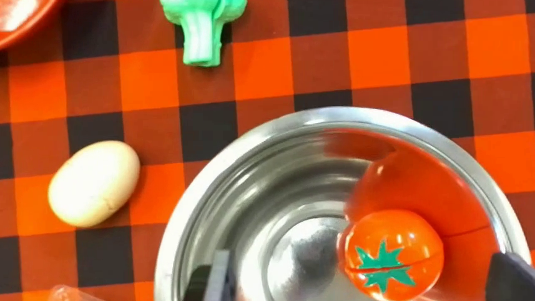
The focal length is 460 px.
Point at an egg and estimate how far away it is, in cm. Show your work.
Position in the image: (93, 182)
Endpoints: (57, 215), (133, 149)
Span in the image = √((133 − 57)² + (215 − 149)²) = 101 px
Actual span ≈ 6.3 cm
Distance from the camera = focal length × actual span ÷ span in the image = 460 × 6.3 ÷ 101 = 28.7 cm
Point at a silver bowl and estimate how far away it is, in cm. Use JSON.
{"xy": [260, 207], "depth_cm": 28.8}
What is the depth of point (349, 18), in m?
0.32
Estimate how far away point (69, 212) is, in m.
0.29
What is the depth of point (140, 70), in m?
0.32
